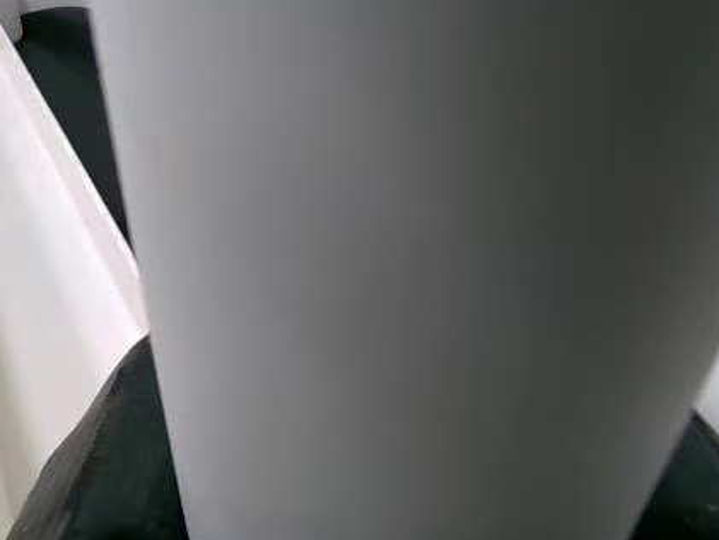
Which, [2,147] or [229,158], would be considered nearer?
[229,158]

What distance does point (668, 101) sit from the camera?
0.046 metres

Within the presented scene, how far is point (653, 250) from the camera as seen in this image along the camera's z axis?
0.051 metres

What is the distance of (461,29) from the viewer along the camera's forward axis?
0.042 m

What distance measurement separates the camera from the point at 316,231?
0.049 meters

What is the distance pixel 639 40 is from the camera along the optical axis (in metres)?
0.043

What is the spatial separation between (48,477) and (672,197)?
0.187 ft

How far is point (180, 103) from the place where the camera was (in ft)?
0.158

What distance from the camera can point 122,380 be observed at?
0.225ft

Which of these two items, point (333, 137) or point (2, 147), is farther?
point (2, 147)

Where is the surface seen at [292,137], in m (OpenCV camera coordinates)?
(-0.005, -0.009, 0.046)

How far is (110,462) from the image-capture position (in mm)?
60

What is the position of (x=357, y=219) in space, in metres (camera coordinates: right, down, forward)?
(0.000, -0.004, 0.048)

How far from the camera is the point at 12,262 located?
0.271m

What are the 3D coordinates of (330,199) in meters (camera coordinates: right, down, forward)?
(-0.002, -0.005, 0.048)

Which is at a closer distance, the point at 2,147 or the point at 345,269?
the point at 345,269

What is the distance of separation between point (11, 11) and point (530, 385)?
1.533 ft
